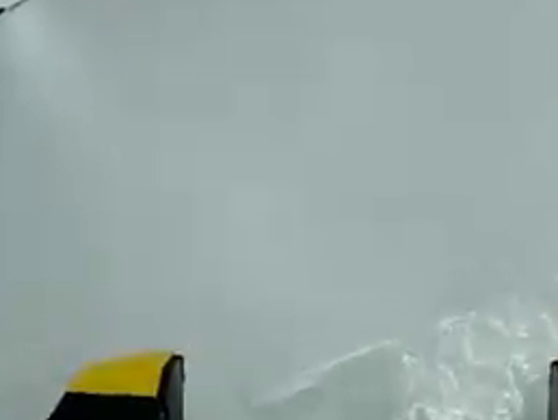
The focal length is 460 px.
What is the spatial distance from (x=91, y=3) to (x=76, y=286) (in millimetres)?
493

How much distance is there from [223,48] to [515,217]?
10.00 inches

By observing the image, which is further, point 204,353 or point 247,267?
point 247,267

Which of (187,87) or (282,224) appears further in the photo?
(187,87)

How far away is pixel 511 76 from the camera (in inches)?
9.22

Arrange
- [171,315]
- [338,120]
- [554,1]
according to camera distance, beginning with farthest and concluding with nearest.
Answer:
[554,1]
[338,120]
[171,315]

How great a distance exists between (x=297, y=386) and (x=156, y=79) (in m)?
0.26

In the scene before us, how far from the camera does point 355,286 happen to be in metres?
0.17

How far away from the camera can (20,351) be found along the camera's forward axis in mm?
183

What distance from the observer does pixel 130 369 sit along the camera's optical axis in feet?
0.33

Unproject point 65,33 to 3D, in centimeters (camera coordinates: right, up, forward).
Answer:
(-26.7, 19.8, 48.2)

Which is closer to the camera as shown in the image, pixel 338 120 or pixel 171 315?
pixel 171 315

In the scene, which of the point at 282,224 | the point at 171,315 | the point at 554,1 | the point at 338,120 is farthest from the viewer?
the point at 554,1

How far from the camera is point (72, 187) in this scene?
0.849 feet

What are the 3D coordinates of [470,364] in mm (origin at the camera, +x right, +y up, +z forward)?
(61, -54, 137)

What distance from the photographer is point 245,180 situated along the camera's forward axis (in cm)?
22.6

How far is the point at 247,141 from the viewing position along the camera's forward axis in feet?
0.81

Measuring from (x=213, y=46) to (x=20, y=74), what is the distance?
246 mm

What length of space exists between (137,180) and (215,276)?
0.290ft

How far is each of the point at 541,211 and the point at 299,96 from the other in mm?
155

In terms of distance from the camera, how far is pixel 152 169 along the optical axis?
251 mm

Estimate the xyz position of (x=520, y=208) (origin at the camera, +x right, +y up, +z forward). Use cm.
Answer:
(10.0, -0.2, 17.3)

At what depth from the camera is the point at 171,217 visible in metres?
0.22
